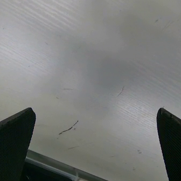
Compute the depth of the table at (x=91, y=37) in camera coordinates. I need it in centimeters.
~27.0 cm
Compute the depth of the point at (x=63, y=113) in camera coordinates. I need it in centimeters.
~32.0 cm
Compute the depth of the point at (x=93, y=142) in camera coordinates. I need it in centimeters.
~34.3 cm
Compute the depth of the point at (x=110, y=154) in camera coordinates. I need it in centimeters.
~35.4 cm
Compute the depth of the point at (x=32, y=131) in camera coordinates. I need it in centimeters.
~14.3 cm
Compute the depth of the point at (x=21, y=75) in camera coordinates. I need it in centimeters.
~29.6 cm
